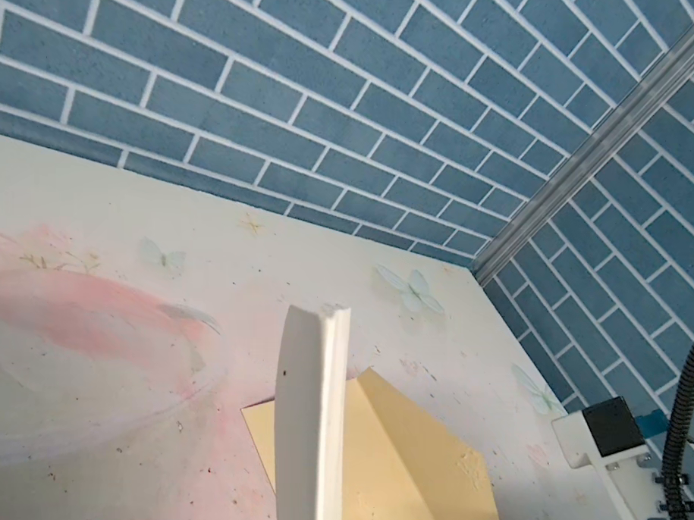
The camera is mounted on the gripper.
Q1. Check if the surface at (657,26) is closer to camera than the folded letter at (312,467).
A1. No.

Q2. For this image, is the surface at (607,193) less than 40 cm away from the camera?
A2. No.

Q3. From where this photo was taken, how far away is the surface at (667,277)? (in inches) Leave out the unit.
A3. 29.8

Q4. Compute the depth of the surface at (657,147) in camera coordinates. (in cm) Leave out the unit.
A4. 80.2

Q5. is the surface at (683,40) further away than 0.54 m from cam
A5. Yes.

